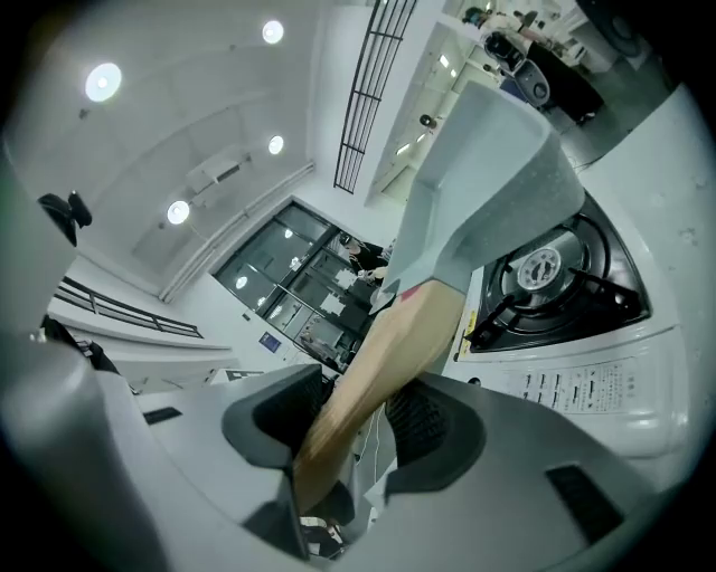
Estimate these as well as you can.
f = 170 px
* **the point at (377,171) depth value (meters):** 4.61
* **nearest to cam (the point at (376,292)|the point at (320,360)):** point at (376,292)
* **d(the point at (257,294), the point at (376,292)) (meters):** 3.71
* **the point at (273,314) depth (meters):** 4.18
